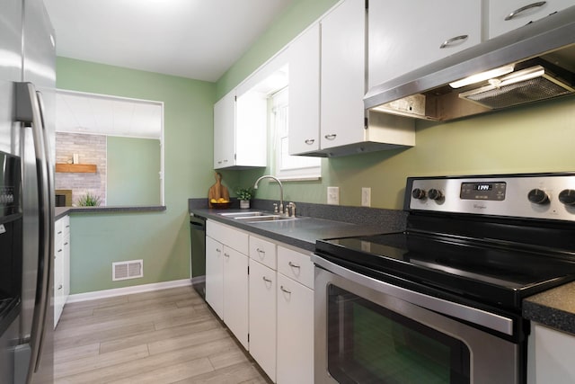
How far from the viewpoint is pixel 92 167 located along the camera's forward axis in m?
6.75

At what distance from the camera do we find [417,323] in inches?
32.7

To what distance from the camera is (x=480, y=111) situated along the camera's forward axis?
4.04 ft

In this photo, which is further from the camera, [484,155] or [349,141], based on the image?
[349,141]

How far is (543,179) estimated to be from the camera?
984 millimetres

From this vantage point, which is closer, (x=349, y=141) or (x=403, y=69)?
(x=403, y=69)

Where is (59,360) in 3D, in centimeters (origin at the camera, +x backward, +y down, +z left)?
(-202, 112, 151)

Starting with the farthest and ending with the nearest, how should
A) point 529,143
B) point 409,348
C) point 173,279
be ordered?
point 173,279 → point 529,143 → point 409,348

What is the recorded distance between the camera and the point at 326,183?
2199mm

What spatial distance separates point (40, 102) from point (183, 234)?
9.33 ft

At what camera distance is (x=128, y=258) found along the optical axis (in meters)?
3.32

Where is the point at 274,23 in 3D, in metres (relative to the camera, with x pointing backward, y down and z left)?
(-2.49, -1.38, 0.11)

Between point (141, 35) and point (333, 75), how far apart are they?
1969mm

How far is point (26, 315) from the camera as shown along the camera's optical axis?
0.85 m

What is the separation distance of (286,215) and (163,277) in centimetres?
184

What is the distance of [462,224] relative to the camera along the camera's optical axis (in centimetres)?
120

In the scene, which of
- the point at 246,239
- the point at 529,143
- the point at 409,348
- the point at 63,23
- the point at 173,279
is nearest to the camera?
the point at 409,348

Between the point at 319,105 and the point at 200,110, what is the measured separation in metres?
2.35

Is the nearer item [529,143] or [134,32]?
[529,143]

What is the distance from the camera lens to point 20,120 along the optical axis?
2.66ft

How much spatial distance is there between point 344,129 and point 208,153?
251 cm

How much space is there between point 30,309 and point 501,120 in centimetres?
170

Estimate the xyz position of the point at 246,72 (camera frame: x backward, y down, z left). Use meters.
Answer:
(-2.96, -1.16, 0.40)
